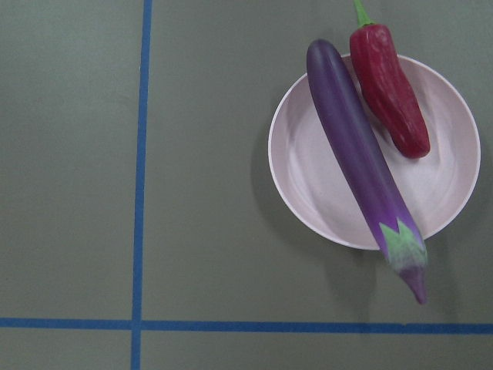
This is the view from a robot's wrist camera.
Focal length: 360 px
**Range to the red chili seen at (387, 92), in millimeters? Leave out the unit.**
333

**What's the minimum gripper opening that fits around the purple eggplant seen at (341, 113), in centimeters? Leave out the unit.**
3.8

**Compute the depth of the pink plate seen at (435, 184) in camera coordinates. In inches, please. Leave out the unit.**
14.2

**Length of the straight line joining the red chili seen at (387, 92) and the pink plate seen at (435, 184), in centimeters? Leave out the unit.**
10.8

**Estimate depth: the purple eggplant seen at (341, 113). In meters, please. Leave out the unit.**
0.328

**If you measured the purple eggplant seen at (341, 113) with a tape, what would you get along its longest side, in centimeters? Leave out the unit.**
25.3

